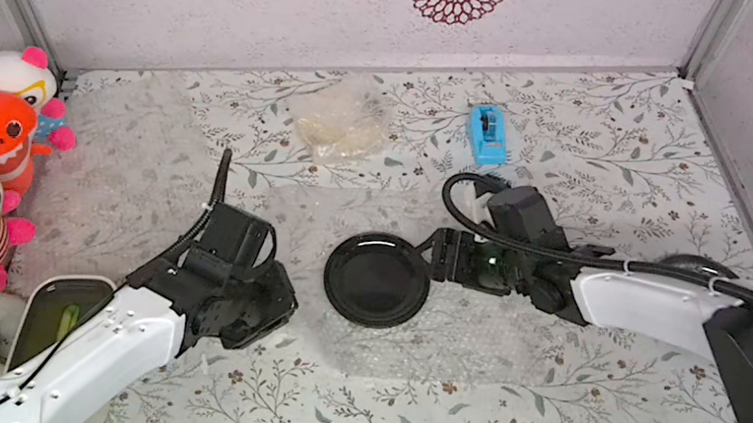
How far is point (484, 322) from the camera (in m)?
0.934
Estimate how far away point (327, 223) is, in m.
1.036
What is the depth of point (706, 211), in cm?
105.5
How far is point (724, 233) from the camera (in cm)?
103.0
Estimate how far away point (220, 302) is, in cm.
63.8
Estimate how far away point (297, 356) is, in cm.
90.4
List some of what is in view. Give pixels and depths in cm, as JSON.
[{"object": "cream plate with black flowers", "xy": [338, 117], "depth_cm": 111.7}, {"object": "blue tape dispenser", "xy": [489, 125], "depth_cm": 110.6}, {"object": "white plush with blue dots", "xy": [26, 74], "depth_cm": 95.9}]
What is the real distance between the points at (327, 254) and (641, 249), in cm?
47.1
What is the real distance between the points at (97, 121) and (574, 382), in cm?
85.9
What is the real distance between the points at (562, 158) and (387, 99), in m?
0.313
